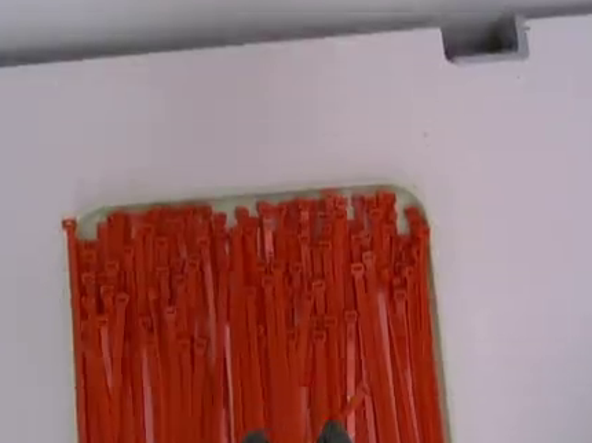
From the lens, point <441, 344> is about 390 mm away.
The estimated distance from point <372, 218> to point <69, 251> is 220 mm.
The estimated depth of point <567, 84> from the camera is 427 mm.
